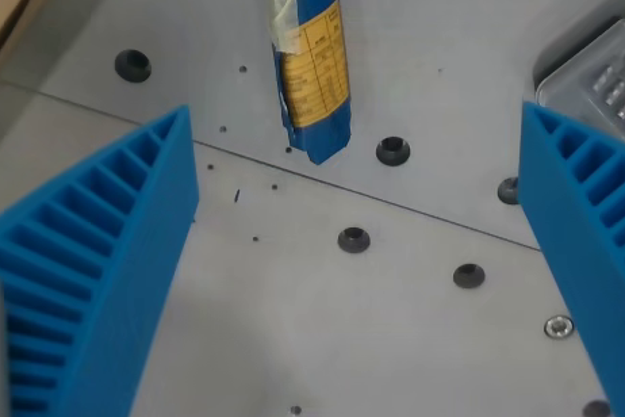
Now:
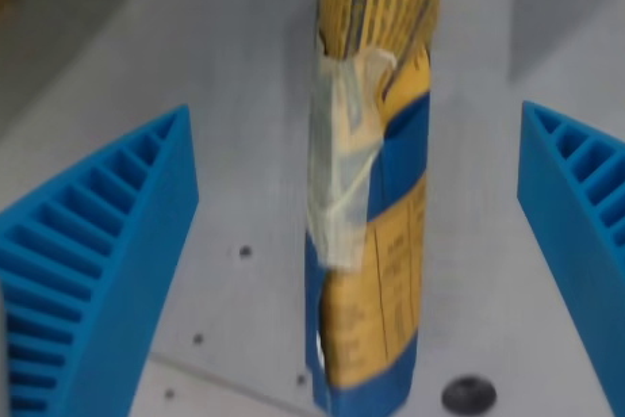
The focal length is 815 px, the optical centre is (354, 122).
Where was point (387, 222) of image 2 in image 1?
[312, 26]
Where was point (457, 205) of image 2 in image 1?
[363, 24]
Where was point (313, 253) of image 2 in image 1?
[273, 50]
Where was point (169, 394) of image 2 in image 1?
[210, 167]
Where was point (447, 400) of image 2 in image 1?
[380, 157]
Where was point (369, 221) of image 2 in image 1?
[301, 25]
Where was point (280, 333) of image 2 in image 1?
[271, 120]
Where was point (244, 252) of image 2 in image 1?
[242, 70]
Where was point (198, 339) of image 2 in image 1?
[223, 129]
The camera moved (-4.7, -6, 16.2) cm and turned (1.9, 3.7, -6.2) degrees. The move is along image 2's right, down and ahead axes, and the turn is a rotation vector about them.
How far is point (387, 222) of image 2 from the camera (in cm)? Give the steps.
Same point in image 1: (312, 26)
Lens distortion: small
Without the rotation = (312, 26) rotated by (-1.9, -3.7, 6.2) degrees = (269, 46)
Shift in y = 46 - 222 = -176 px
Pixels from centre = 46 - 122 = -76 px
Depth = (focal length × move down - pixels from centre × move ahead) / shift = (815 × (-6) - (-76) × 16.2) / (-176) = (-4890 - (-1231.2)) / (-176) = -3658.8 / (-176) = 20.8 cm
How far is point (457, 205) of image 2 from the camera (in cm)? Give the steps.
Same point in image 1: (363, 24)
Lens distortion: small
Without the rotation = (363, 24) rotated by (-1.9, -3.7, 6.2) degrees = (320, 50)
Shift in y = 50 - 205 = -155 px
Pixels from centre = 50 - 122 = -72 px
Depth = (focal length × move down - pixels from centre × move ahead) / shift = (815 × (-6) - (-72) × 16.2) / (-155) = (-4890 - (-1166.4)) / (-155) = -3723.6 / (-155) = 24.0 cm
